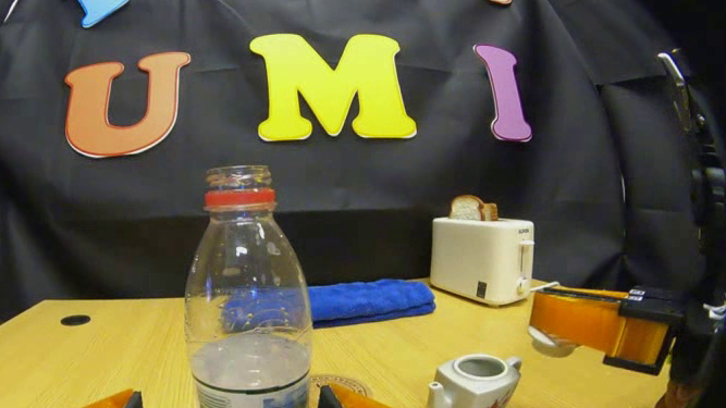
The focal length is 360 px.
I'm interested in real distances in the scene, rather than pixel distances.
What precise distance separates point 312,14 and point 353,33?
10.6 centimetres

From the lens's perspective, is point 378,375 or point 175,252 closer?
point 378,375

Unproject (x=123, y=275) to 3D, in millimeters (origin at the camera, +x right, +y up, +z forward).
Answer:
(-455, -152, 539)

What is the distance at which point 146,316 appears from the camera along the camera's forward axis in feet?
1.436

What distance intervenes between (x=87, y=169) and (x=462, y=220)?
2.456 feet

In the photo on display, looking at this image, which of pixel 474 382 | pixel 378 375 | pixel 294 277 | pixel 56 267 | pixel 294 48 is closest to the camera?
pixel 294 277

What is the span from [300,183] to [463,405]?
545mm

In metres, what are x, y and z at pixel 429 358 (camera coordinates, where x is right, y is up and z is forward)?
(0.090, -0.193, 0.367)

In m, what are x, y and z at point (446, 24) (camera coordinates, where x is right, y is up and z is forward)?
(0.287, 0.562, 0.841)

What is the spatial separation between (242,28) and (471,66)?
566 millimetres

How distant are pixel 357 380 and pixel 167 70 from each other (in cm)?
73.9

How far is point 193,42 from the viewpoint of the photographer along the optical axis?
2.111 feet

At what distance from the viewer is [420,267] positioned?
30.07 inches

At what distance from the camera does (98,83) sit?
0.560 meters

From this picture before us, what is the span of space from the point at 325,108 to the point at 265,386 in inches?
25.95

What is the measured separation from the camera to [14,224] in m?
0.449

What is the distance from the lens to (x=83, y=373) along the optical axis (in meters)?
0.224

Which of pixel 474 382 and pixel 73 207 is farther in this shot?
pixel 73 207

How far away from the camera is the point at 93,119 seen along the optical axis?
1.786 ft

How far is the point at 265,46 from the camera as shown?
26.72 inches

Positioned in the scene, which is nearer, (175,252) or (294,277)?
(294,277)

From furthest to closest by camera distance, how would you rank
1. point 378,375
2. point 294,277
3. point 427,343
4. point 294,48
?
1. point 294,48
2. point 427,343
3. point 378,375
4. point 294,277

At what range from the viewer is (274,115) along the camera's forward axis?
667mm
